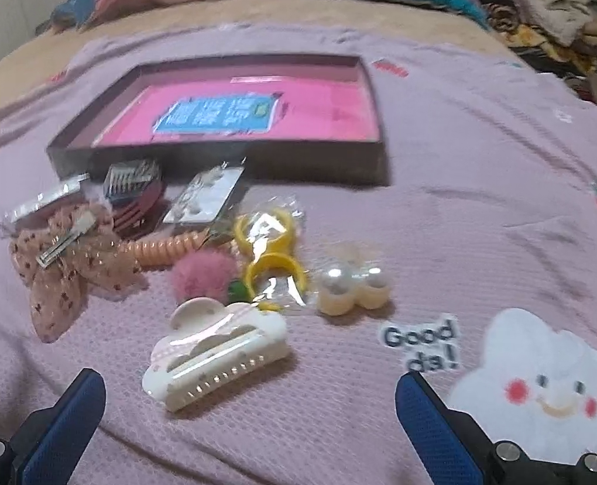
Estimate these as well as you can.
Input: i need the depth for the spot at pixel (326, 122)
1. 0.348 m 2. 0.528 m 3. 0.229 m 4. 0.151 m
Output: 1. 0.348 m
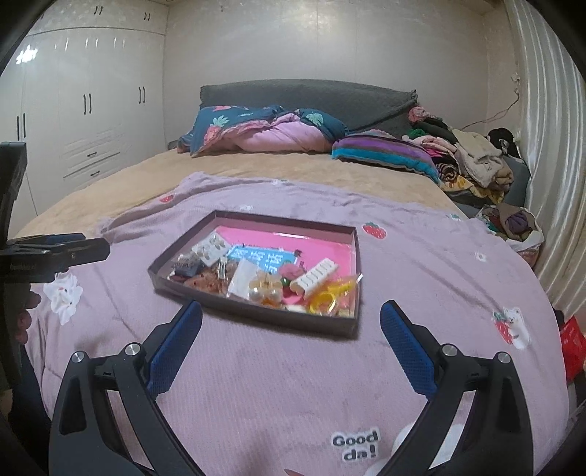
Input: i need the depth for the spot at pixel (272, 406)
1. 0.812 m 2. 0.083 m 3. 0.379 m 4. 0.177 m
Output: 4. 0.177 m
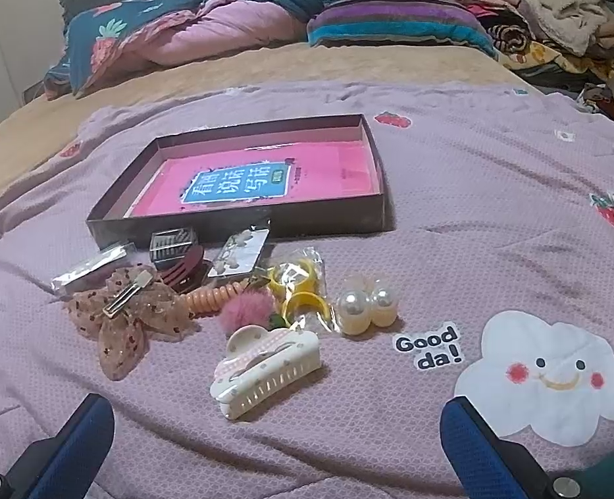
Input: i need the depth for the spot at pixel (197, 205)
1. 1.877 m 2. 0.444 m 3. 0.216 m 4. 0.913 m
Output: 2. 0.444 m
